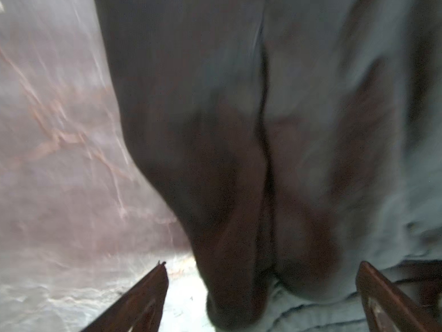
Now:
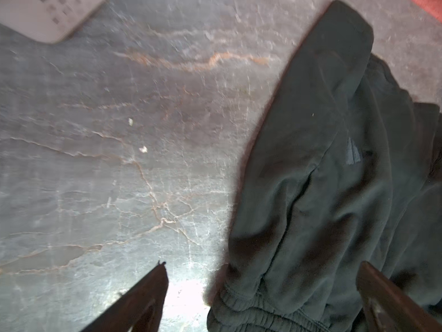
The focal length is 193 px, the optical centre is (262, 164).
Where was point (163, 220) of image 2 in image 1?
[60, 137]
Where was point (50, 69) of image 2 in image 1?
out of view
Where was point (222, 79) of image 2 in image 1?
out of view
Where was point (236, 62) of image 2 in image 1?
out of view
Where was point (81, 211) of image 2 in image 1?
out of view
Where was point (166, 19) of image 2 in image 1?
out of view
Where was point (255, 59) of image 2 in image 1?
out of view
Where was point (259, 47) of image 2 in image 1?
out of view
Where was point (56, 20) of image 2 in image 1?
out of view
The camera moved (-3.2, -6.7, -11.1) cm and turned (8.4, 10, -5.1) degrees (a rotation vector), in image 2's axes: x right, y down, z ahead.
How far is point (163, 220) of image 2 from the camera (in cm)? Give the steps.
Match in image 1: (60, 137)
Lens distortion: small
Without the rotation = (60, 137) rotated by (-8.4, -10, 5.1) degrees = (-19, 139)
Disparity in x = -19 - 163 = -182 px
Pixels from centre = -19 - 262 = -281 px
Depth = (focal length × move right - pixels from centre × move ahead) / disparity = (193 × (-3.2) - (-281) × (-11.1)) / (-182) = (-617.6 - 3119.1) / (-182) = -3736.7 / (-182) = 20.5 cm
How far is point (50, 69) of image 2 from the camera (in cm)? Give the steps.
Match in image 1: out of view, so can't triangulate
Depth by eye ≈ 17.7 cm
